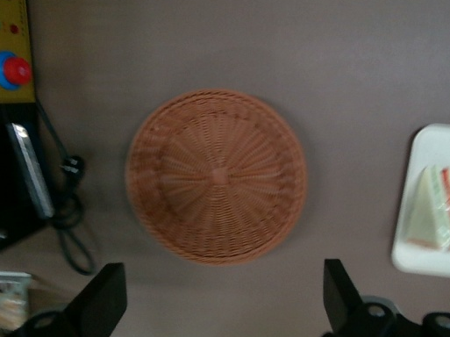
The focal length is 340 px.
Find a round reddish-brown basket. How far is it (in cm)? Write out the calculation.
Location: (217, 179)
Edges: (153, 113), (281, 240)
Size in the image = √((281 − 153)² + (240 − 113)²) = 180 px
Real size ≈ 29.2 cm
Distance from the camera = focal length × real size ÷ size in the image = 340 × 29.2 ÷ 180 = 55.2 cm
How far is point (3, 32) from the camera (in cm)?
50.8
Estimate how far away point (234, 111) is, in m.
0.563
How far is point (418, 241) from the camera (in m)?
0.613
